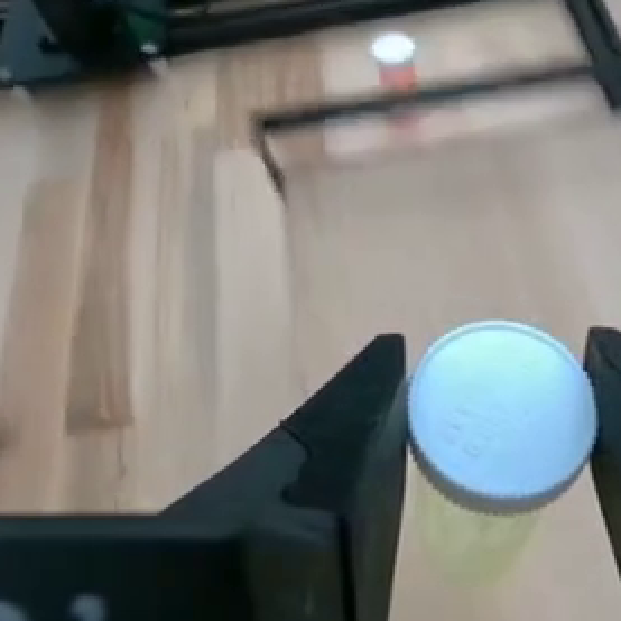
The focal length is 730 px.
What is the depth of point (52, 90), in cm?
54.6
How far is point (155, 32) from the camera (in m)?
0.53
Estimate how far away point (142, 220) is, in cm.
47.4
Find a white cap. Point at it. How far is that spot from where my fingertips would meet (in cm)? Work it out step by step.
Where the fingertips would meet: pixel (486, 363), depth ~ 10.9 cm
White cap: pixel (501, 391), depth ~ 9.9 cm
Ahead = object depth - fingertip depth = 9.9 - 10.9 = -1.0 cm
Right of the fingertips ~ 0.1 cm
Down from the fingertips ~ 0.2 cm
Straight-line distance = sqrt(ahead**2 + right**2 + down**2) = sqrt((-1.0)**2 + 0.1**2 + 0.2**2) = 1.0 cm
